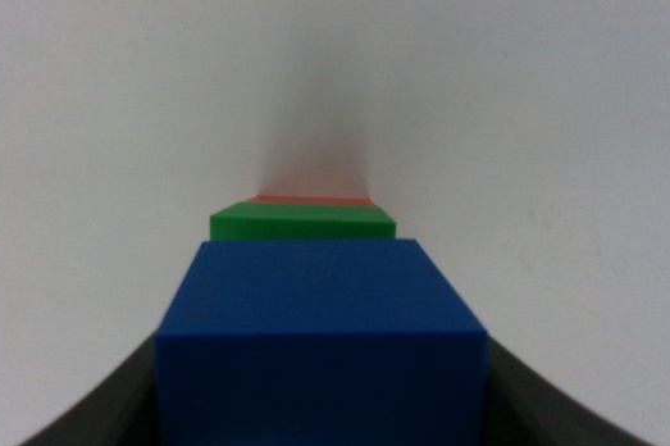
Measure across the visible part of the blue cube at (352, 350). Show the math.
Physical size: about 5.6 cm
Edge pixels: (155, 350), (487, 350)
Size in pixels = 487 - 155 = 332 px
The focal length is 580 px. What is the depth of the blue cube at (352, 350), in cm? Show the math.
Depth = focal length * physical size / size in pixels = 580 * 5.6 / 332 = 9.8 cm
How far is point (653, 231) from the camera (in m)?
0.245
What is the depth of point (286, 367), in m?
0.098
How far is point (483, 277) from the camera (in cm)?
24.7
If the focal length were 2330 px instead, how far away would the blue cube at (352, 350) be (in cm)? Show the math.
Depth = focal length * physical size / size in pixels = 2330 * 5.6 / 332 = 39.3 cm
